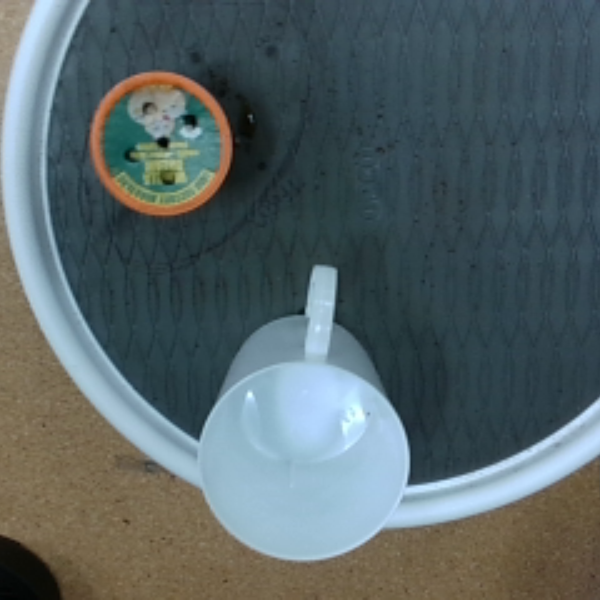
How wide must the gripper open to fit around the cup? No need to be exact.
3 inches

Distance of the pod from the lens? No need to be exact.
11 inches

